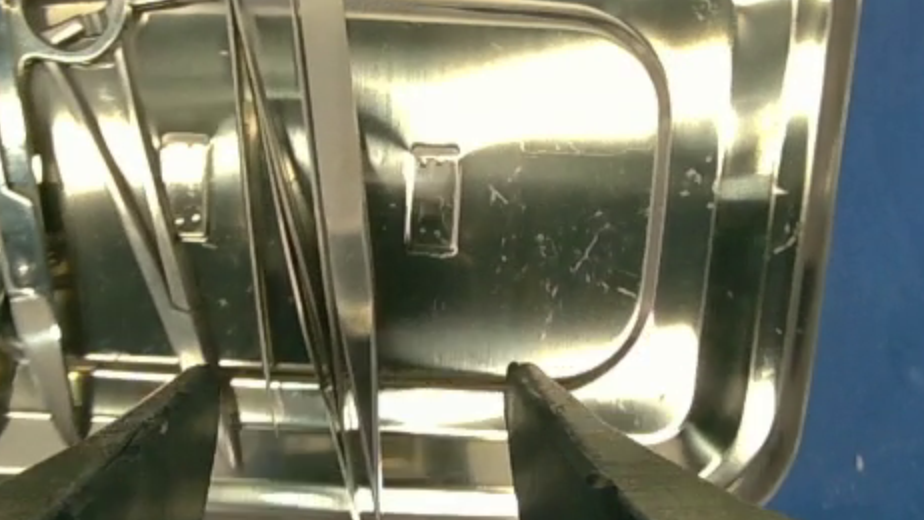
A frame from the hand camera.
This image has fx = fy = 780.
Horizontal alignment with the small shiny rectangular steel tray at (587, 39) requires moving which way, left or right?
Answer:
Right
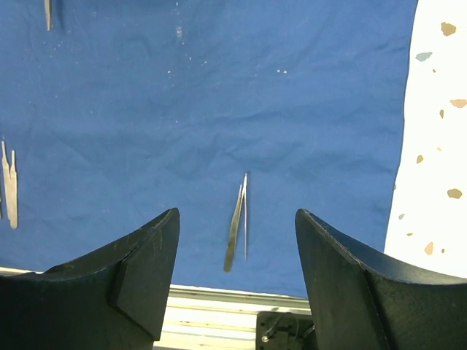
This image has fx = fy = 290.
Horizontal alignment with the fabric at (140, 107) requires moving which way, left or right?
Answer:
Left
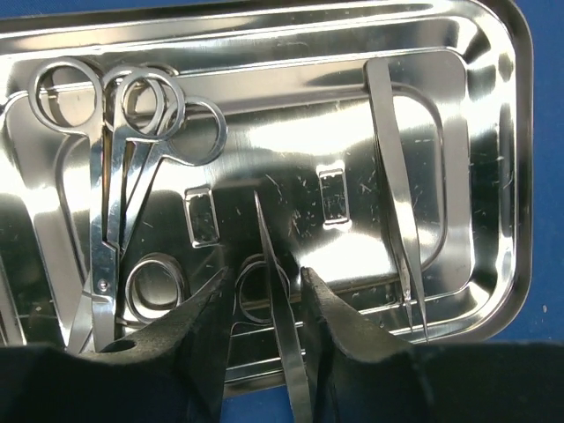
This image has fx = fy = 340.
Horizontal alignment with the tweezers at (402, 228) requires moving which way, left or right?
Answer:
Right
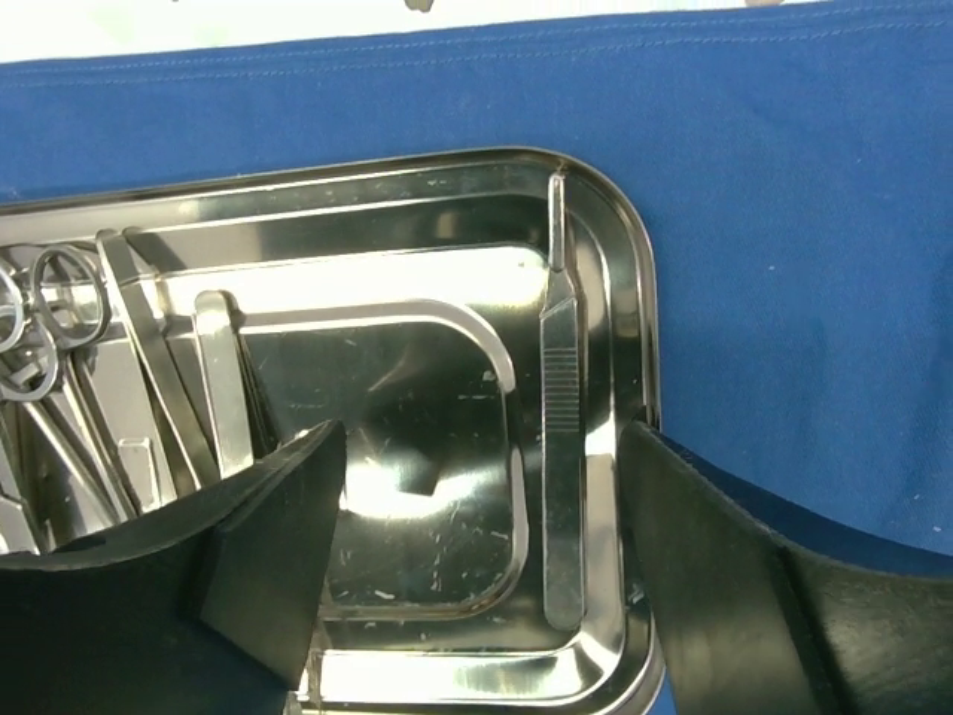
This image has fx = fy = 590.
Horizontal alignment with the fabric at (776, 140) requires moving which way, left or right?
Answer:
Right
